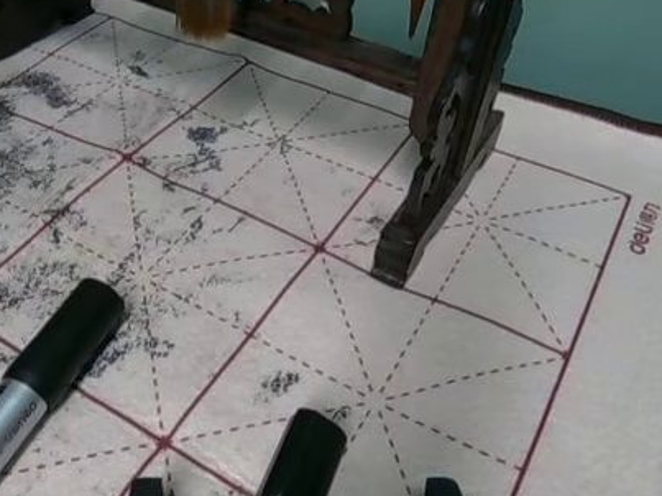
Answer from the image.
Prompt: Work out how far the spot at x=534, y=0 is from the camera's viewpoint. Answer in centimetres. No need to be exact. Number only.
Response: 33

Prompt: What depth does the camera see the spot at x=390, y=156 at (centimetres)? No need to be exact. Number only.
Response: 31

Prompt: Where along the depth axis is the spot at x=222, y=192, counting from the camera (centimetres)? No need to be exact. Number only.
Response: 28

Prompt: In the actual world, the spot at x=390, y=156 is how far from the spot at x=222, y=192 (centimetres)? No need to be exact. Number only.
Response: 8

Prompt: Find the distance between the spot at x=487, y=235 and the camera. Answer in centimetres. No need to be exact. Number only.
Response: 27

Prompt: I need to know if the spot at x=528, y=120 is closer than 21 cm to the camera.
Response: No

